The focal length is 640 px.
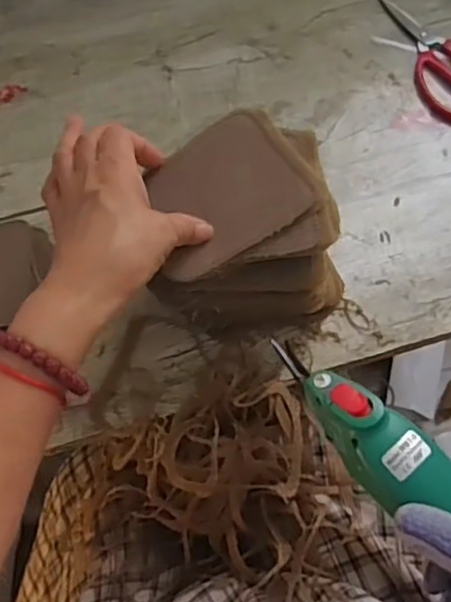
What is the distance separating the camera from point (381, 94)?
0.641 meters

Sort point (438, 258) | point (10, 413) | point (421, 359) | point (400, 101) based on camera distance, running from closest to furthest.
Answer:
point (10, 413) < point (438, 258) < point (400, 101) < point (421, 359)

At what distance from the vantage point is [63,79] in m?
0.658

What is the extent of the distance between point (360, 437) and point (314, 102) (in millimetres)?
400

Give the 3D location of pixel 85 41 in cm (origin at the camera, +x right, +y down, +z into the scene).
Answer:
(-15.4, -28.4, 68.4)

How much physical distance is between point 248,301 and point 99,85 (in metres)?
0.323

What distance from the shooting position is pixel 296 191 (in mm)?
429

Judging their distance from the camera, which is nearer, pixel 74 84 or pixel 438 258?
pixel 438 258

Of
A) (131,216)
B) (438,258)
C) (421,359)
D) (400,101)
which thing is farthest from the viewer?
(421,359)

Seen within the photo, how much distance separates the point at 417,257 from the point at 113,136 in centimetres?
28.9

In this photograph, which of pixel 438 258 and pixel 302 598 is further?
pixel 438 258

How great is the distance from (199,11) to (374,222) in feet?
1.098

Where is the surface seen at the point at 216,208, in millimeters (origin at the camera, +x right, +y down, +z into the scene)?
(-6, -63, 432)

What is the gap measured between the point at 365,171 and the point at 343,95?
0.099 metres

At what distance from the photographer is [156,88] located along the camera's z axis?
64.9 cm

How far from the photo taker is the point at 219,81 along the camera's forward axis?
0.657 metres

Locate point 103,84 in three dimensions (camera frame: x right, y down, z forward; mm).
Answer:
(-127, -226, 653)

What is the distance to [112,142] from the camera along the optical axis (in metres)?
0.398

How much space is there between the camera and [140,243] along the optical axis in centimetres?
35.4

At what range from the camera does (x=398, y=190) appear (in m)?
0.582

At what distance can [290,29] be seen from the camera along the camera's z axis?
688mm

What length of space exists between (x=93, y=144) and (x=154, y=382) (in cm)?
18.8

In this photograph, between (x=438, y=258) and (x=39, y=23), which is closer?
(x=438, y=258)
